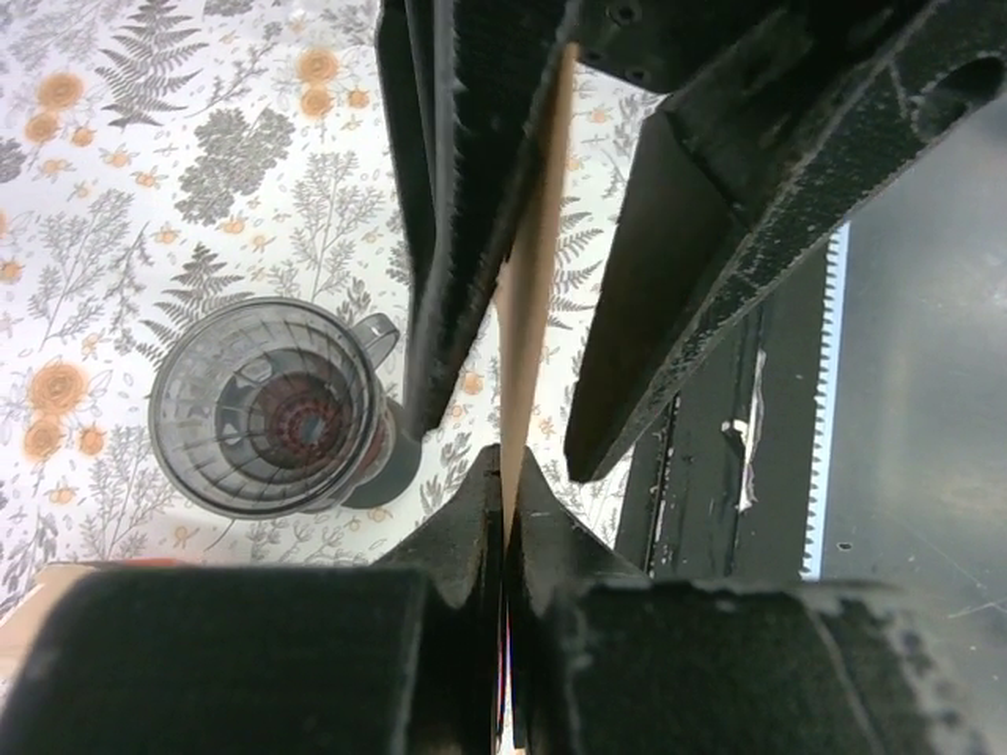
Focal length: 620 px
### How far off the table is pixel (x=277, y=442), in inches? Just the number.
5.6

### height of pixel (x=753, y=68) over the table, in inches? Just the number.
16.3

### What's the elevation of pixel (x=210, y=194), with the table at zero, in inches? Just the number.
0.0

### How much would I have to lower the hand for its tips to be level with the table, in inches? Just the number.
13.3

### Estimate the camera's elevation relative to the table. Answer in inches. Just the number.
19.2

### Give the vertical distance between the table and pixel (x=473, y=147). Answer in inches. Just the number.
16.6

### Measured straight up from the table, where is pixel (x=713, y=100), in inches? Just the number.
15.9

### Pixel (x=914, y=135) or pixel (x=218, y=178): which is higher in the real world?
pixel (x=914, y=135)

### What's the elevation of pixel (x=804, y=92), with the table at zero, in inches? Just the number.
16.6

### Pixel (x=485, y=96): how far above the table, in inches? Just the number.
16.8

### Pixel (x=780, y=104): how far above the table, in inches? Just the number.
16.5

